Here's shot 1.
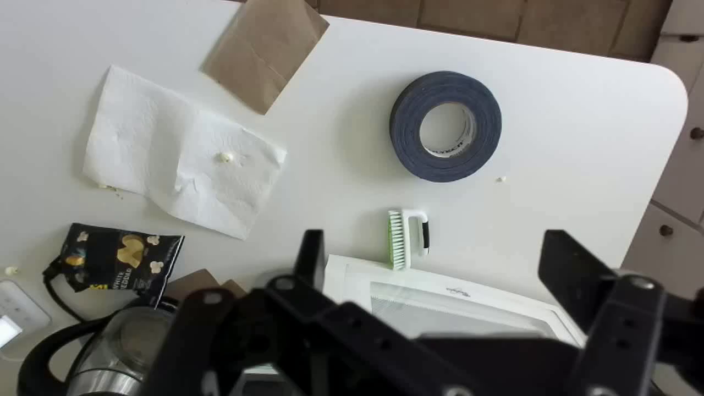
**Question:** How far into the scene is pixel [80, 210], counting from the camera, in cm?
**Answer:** 66.0 cm

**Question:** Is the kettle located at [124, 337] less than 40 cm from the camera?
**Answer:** no

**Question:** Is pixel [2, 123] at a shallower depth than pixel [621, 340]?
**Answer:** no

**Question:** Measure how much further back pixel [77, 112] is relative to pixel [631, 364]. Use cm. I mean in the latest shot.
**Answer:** 52.2 cm

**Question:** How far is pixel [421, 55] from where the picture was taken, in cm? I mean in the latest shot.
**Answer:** 56.9 cm

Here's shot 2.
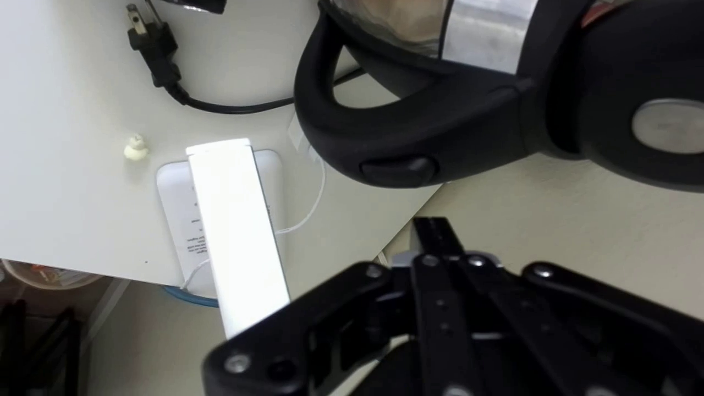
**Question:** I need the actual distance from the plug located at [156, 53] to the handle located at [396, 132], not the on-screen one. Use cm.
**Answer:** 19.5 cm

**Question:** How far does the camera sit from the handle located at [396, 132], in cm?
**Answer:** 17.3 cm

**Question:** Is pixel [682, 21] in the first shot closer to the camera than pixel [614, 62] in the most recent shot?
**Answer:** no

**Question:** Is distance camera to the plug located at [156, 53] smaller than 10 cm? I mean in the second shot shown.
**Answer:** no

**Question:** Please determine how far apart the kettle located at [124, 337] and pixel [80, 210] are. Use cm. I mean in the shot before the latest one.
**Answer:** 21.8 cm

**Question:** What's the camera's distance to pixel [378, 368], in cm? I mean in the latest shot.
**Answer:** 8.7 cm

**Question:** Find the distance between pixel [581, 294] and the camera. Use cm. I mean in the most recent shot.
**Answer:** 10.9 cm

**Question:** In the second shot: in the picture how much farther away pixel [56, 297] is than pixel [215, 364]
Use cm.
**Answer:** 118.7 cm

